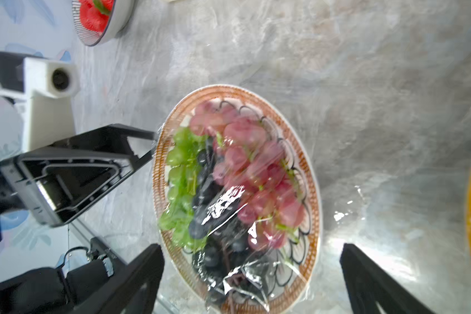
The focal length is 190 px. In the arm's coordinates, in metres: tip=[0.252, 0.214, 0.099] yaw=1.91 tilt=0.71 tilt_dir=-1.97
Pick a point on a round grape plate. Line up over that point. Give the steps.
Round grape plate: at (292, 274)
Where the gripper would land: (292, 221)
Gap right in the image ≈ -0.005 m
Gap up in the image ≈ -0.045 m
Image right, in the arm's axes = (cos(yaw), sin(yaw)) = (cos(1.91), sin(1.91)) = (-0.333, 0.943)
Image up, in the arm's axes = (-sin(yaw), cos(yaw)) = (-0.943, -0.333)
Move = gap right · image right + gap up · image up = -0.005 · (-0.333, 0.943) + (-0.045) · (-0.943, -0.333) = (0.044, 0.010) m
Goal = tip + move = (0.252, 0.214) + (0.044, 0.010) = (0.296, 0.224) m
Distance to move = √(0.044² + 0.010²) = 0.045 m
Lined up before the move (within 0.02 m)? 0.045 ≥ 0.02, so no
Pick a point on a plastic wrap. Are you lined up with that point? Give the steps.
Plastic wrap: at (236, 224)
Where the gripper would land: (292, 221)
Gap right in the image ≈ -0.047 m
Gap up in the image ≈ -0.011 m
Image right, in the arm's axes = (cos(yaw), sin(yaw)) = (cos(1.91), sin(1.91)) = (-0.333, 0.943)
Image up, in the arm's axes = (-sin(yaw), cos(yaw)) = (-0.943, -0.333)
Move = gap right · image right + gap up · image up = -0.047 · (-0.333, 0.943) + (-0.011) · (-0.943, -0.333) = (0.026, -0.041) m
Goal = tip + move = (0.252, 0.214) + (0.026, -0.041) = (0.278, 0.173) m
Distance to move = √(0.026² + (-0.041)²) = 0.049 m
Lined up (within 0.02 m)? 0.049 ≥ 0.02, so no
